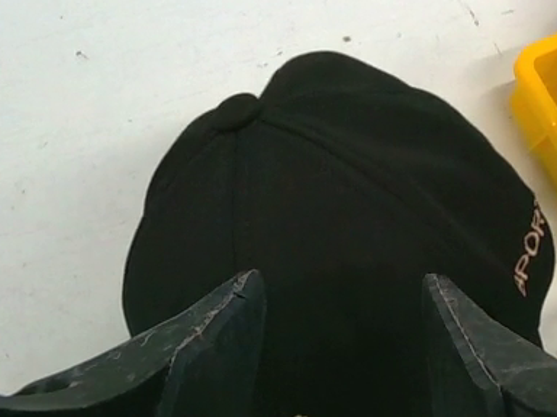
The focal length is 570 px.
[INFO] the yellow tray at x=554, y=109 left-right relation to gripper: Right.
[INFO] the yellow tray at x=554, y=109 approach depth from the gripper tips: 23.7 cm.
